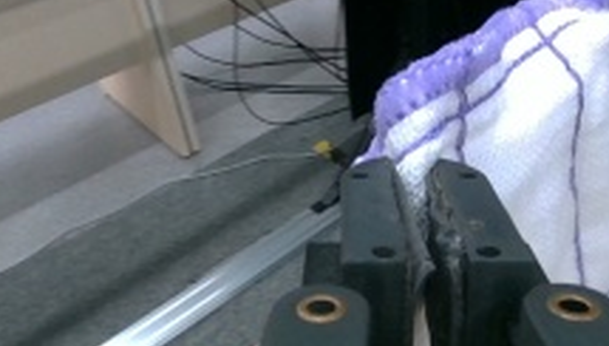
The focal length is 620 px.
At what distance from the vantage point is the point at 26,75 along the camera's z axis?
1.40 meters

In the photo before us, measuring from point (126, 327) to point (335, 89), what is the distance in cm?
97.4

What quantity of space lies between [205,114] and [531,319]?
1.88m

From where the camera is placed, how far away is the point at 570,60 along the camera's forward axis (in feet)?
0.44

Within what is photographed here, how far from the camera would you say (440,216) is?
0.295ft

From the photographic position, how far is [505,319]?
0.07 m

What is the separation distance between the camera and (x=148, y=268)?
4.691 ft

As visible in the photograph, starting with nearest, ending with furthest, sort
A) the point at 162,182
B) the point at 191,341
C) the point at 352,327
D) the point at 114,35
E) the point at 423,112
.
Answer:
the point at 352,327
the point at 423,112
the point at 191,341
the point at 114,35
the point at 162,182

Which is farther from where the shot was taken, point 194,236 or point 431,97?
point 194,236

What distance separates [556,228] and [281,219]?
1.36 meters

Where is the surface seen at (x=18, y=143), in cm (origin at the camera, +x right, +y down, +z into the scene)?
(-84.3, -8.9, 190.4)

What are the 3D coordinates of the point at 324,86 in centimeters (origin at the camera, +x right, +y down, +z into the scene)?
(6.7, -27.4, 195.0)

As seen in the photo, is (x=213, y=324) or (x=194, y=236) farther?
(x=194, y=236)

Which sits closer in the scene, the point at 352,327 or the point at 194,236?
the point at 352,327

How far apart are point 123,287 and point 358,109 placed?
69.2cm

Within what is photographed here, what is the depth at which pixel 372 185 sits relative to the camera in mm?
95

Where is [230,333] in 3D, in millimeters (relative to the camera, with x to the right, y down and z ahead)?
(-145, 323, 1266)

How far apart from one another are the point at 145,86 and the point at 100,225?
399 mm

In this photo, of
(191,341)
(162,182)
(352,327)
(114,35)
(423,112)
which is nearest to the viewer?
(352,327)

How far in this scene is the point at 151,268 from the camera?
1.43 m

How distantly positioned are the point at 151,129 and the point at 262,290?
0.73 m

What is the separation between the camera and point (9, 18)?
1319mm

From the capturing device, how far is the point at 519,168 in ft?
0.42
